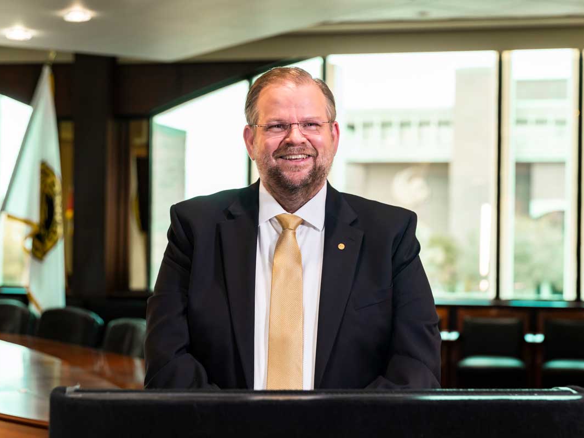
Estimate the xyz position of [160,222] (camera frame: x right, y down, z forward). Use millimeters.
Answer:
(-1539, 42, 9059)

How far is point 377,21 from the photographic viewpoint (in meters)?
8.08

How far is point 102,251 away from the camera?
28.7 feet

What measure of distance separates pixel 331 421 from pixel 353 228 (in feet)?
2.25

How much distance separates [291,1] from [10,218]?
11.9 ft

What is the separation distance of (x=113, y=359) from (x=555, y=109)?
5.58 m

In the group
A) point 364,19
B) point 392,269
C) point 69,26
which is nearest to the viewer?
point 392,269

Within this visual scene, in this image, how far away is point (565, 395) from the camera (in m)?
0.76

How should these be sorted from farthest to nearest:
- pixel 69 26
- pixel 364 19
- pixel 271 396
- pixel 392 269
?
pixel 364 19
pixel 69 26
pixel 392 269
pixel 271 396

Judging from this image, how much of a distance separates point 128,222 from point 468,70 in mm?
4198

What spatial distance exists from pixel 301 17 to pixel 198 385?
17.5 ft

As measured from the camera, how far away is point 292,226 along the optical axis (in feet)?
4.60

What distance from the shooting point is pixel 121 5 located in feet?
18.8

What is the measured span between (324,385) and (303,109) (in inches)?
18.4

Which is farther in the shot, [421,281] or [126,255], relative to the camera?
[126,255]

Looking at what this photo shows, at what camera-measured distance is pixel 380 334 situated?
4.34ft

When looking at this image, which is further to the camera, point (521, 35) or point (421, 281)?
point (521, 35)

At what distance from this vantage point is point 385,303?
1.32 m

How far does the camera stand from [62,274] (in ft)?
24.9

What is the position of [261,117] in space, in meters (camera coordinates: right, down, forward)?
(-0.05, -0.18, 1.35)

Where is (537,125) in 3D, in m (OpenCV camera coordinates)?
(2.62, -1.00, 8.24)

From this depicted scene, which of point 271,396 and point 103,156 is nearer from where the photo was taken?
point 271,396

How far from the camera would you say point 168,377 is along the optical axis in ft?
4.10
